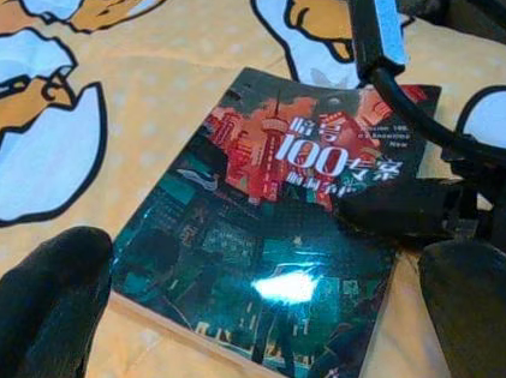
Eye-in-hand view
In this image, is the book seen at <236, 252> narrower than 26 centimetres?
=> Yes
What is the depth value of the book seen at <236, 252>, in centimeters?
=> 26.0
